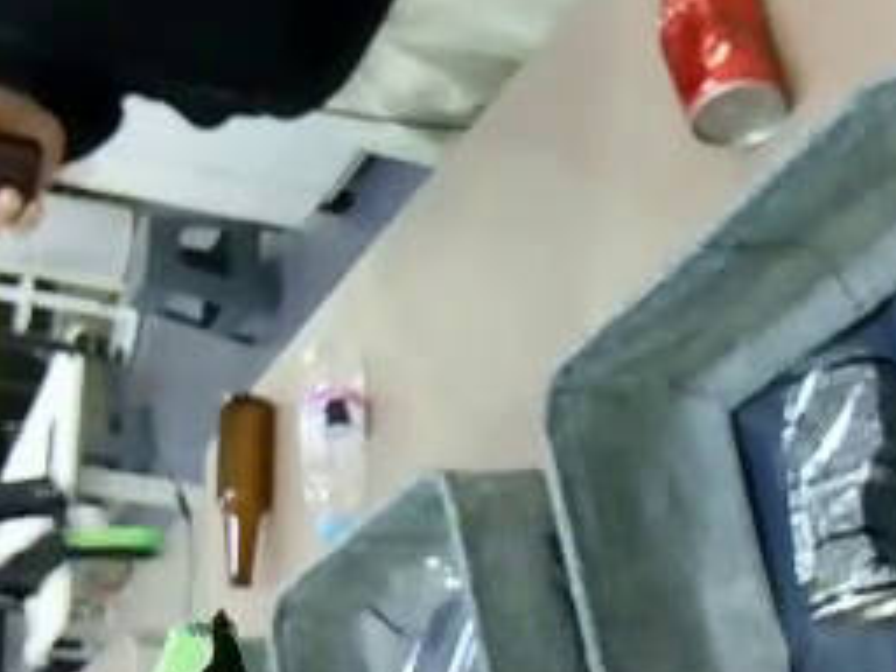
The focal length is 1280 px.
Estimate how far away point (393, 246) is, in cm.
106.9
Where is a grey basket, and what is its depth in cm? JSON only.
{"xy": [481, 519], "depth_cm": 69.7}
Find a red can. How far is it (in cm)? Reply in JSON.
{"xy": [715, 36], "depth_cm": 64.8}
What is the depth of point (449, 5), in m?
0.970
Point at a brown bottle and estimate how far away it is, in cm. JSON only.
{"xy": [250, 421], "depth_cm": 124.7}
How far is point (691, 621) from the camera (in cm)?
61.0
